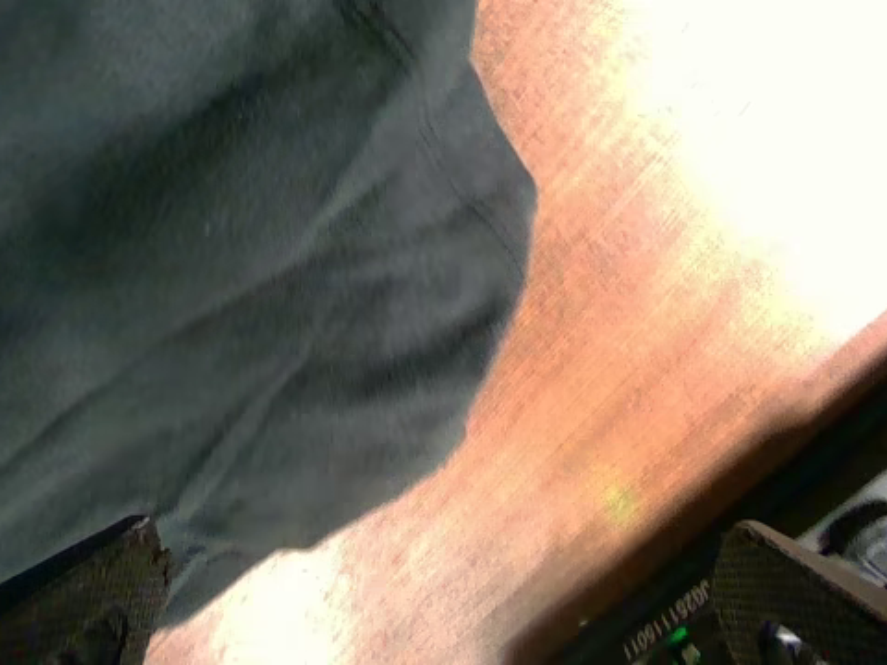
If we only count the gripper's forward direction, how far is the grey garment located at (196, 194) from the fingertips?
~6.1 centimetres.
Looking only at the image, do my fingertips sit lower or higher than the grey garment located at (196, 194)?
Lower.
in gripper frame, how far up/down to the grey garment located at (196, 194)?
Up 4.3 centimetres.
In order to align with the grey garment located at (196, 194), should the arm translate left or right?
Left.
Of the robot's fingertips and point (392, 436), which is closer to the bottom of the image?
The robot's fingertips.
